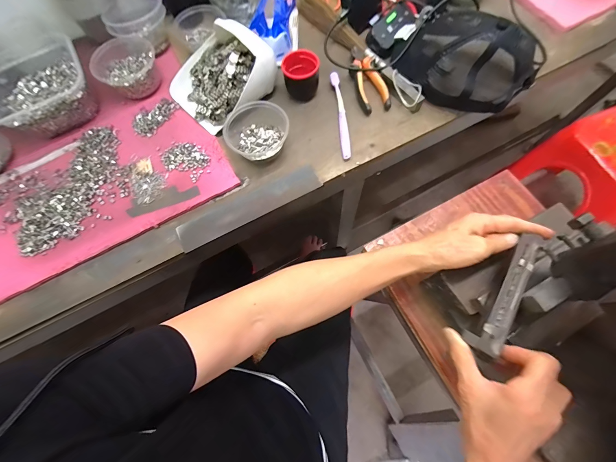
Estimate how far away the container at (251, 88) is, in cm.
48.9
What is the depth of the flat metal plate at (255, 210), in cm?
45.2
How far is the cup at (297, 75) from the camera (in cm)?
50.3
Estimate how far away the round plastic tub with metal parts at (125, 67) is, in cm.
51.9
